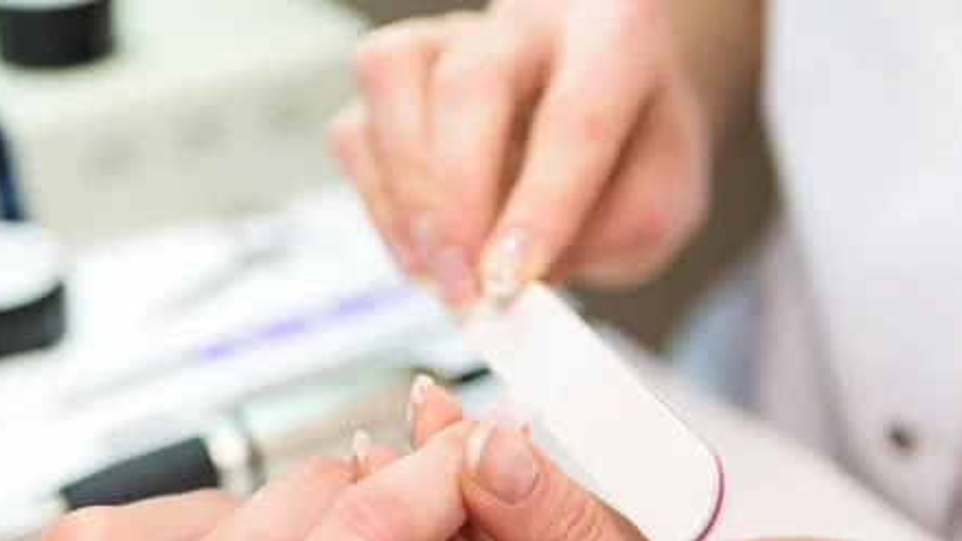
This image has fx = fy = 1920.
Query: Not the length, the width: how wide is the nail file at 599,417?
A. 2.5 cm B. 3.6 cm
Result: A
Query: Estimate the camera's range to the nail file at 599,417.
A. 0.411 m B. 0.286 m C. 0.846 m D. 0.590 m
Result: A
